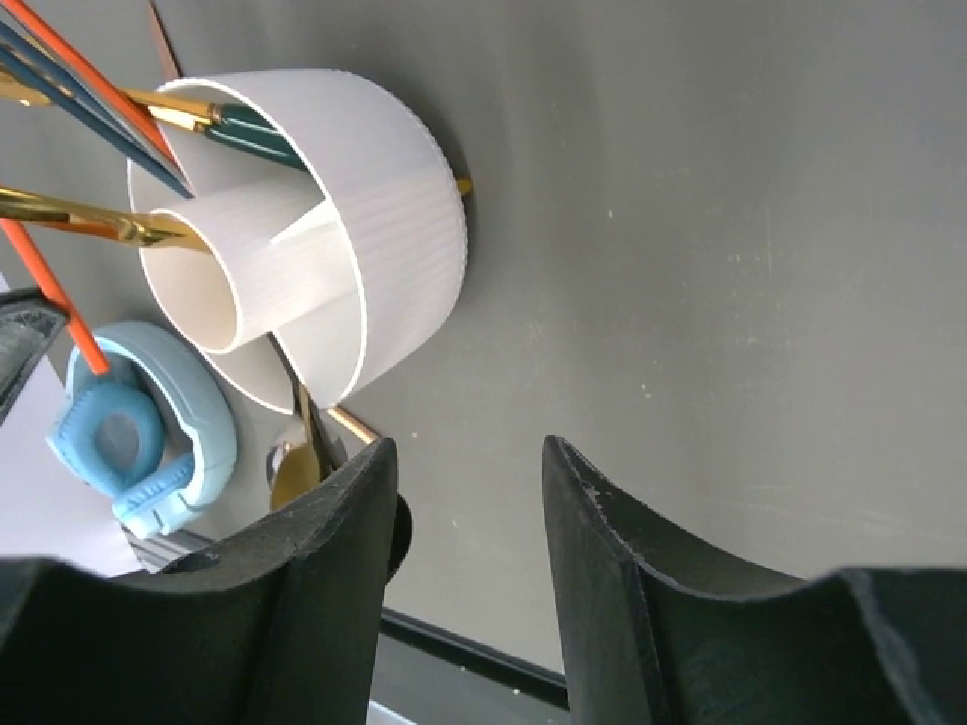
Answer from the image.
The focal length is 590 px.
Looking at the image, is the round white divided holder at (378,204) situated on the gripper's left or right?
left
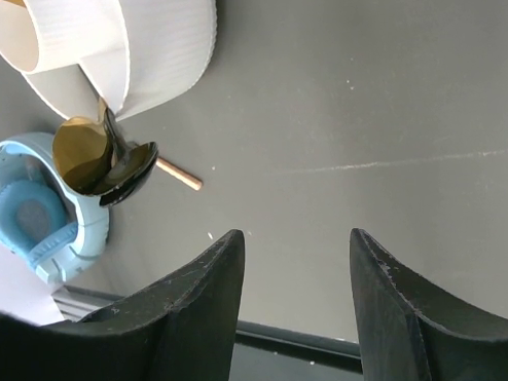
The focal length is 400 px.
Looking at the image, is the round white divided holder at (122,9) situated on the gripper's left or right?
left
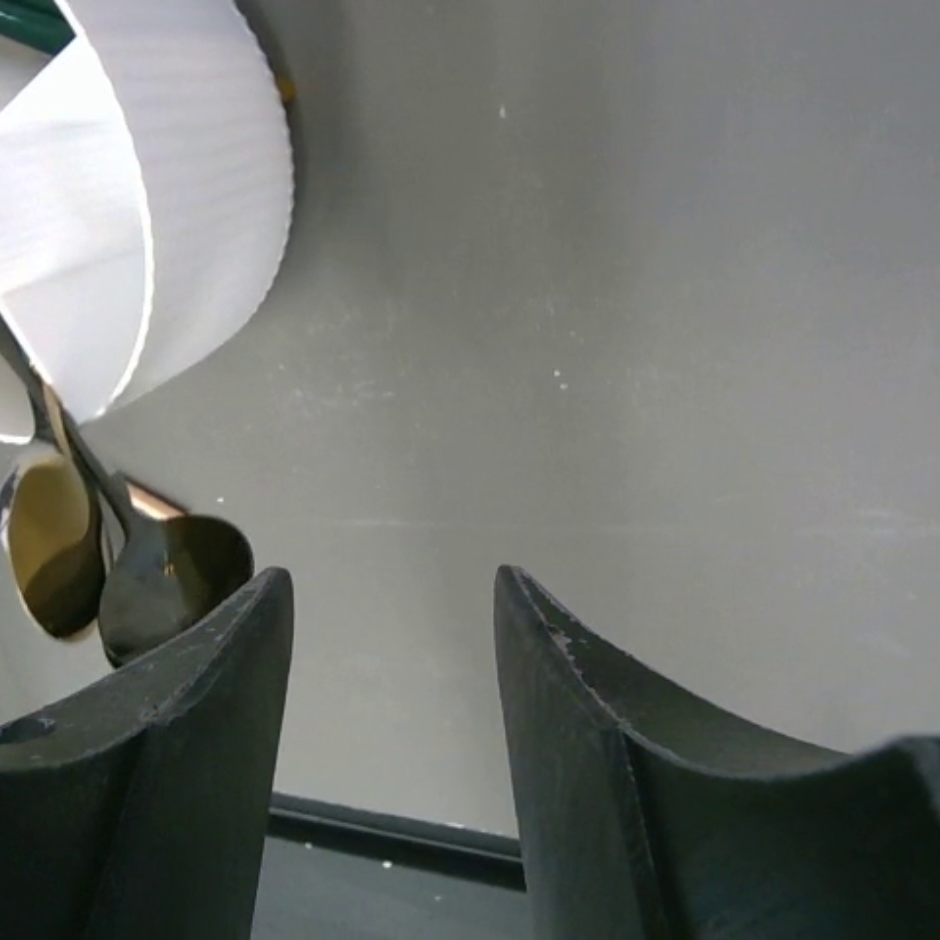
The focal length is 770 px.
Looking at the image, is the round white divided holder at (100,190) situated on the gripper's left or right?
left
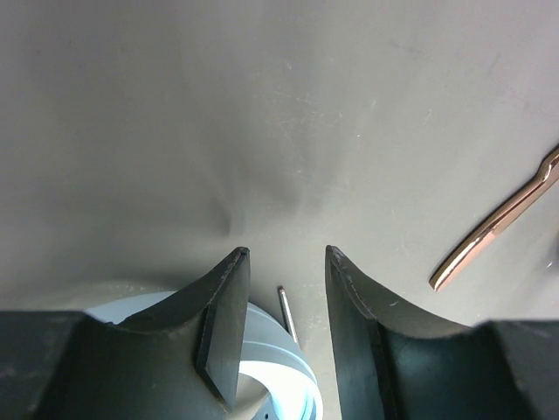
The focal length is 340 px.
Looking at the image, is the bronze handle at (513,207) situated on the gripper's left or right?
right
